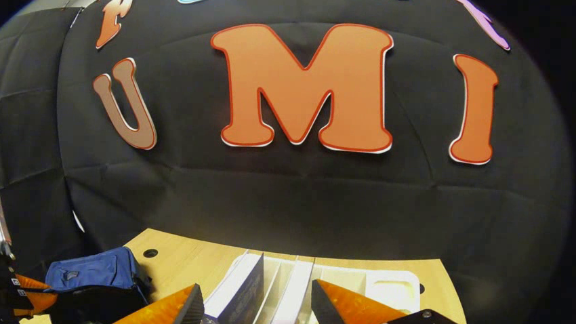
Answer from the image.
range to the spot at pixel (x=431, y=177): 437 mm
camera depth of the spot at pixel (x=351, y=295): 106 mm
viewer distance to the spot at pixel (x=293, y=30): 373 mm
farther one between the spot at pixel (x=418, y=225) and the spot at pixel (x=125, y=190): the spot at pixel (x=125, y=190)
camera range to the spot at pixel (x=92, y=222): 601 mm
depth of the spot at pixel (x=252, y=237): 625 mm
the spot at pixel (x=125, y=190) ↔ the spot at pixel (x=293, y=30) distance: 761 mm
